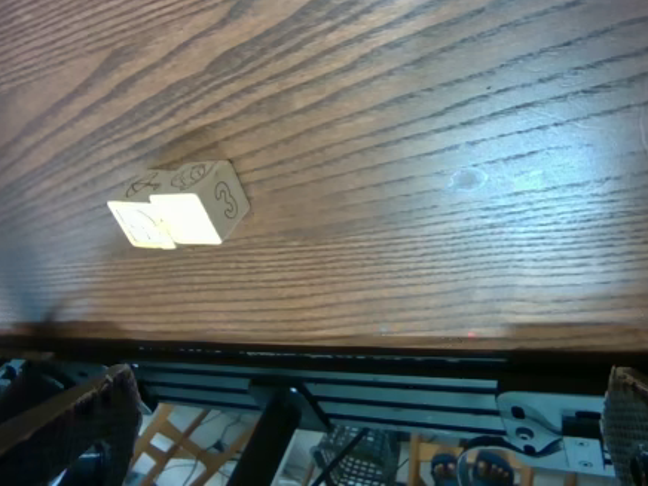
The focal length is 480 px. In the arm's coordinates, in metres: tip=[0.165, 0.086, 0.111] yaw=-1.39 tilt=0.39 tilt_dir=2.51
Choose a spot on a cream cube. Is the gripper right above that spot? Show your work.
Cream cube: pixel (202, 204)
Spot straight below the gripper: (462, 114)
Gap right in the image ≈ -0.108 m
Gap up in the image ≈ -0.049 m
Image right, in the arm's axes = (cos(yaw), sin(yaw)) = (cos(-1.39), sin(-1.39)) = (0.180, -0.984)
Image up, in the arm's axes = (-sin(yaw), cos(yaw)) = (0.984, 0.180)
Move = gap right * image right + gap up * image up = -0.108 * (0.180, -0.984) + (-0.049) * (0.984, 0.180) = (-0.068, 0.097) m
Goal = tip + move = (0.165, 0.086) + (-0.068, 0.097) = (0.097, 0.183) m
Distance to move = sqrt((-0.068)^2 + 0.097^2) = 0.118 m
Lined up (within 0.02 m)? 0.118 >= 0.02, so no
